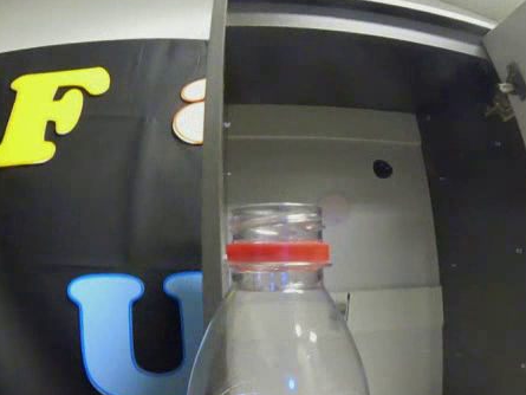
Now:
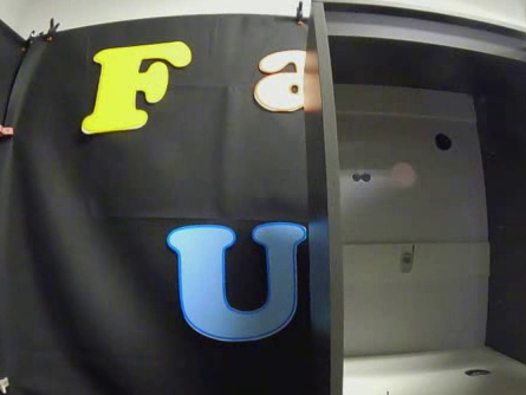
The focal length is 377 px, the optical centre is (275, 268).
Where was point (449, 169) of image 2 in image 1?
[390, 201]
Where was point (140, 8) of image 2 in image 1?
[70, 33]
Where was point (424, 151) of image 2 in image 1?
[361, 180]
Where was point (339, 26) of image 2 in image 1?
[246, 16]
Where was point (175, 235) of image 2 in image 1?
[76, 285]
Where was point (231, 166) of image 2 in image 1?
[140, 203]
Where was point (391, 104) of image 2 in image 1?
[321, 127]
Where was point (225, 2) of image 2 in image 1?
[155, 28]
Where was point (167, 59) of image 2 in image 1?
[83, 86]
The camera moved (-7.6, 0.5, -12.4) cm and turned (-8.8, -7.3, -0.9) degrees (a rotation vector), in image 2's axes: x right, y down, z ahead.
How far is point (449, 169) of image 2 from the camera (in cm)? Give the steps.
Match in image 1: (390, 201)
Lens distortion: too large to triangulate
Depth ~ 70.0 cm
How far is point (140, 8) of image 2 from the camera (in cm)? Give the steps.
Match in image 1: (70, 33)
Lens distortion: too large to triangulate
Depth ~ 83.0 cm
